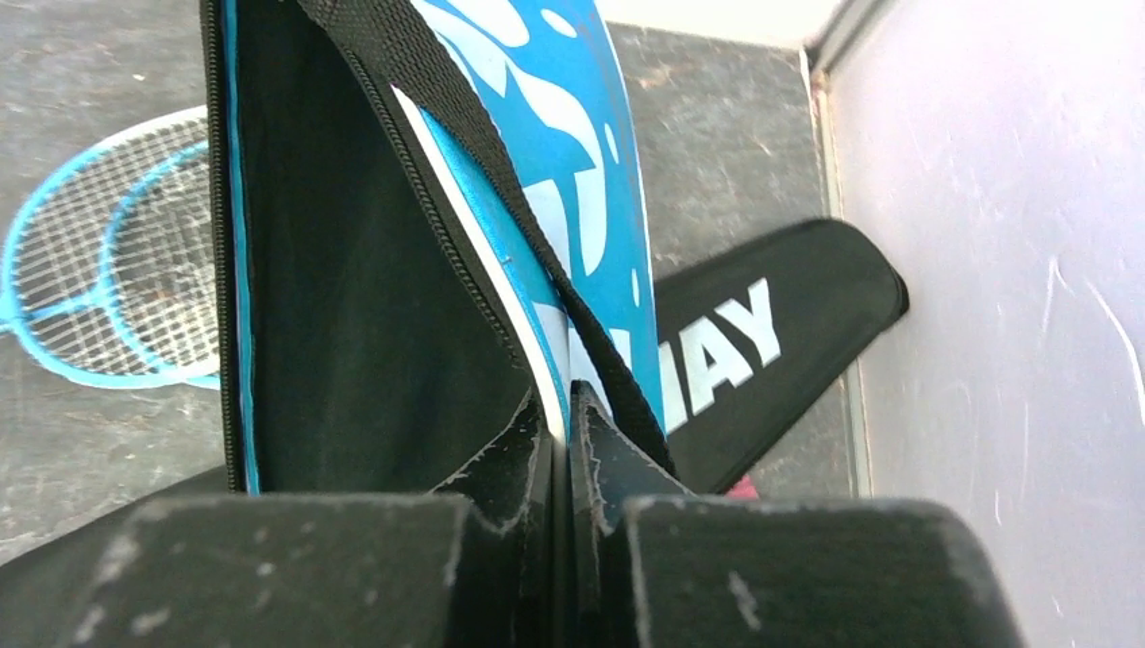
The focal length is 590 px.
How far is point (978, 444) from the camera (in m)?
0.35
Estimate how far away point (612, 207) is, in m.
0.20
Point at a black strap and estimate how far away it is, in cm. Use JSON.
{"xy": [376, 27], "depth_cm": 12.1}
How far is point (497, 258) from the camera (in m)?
0.12
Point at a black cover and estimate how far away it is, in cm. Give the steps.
Pixel: (836, 289)
Opposite edges: (685, 270), (815, 400)
Apparent size = sqrt((815 - 685)**2 + (400 - 270)**2) = 184 px
Actual size ~ 11.9 cm
Distance = focal length * actual size / apparent size = 590 * 11.9 / 184 = 38.2 cm
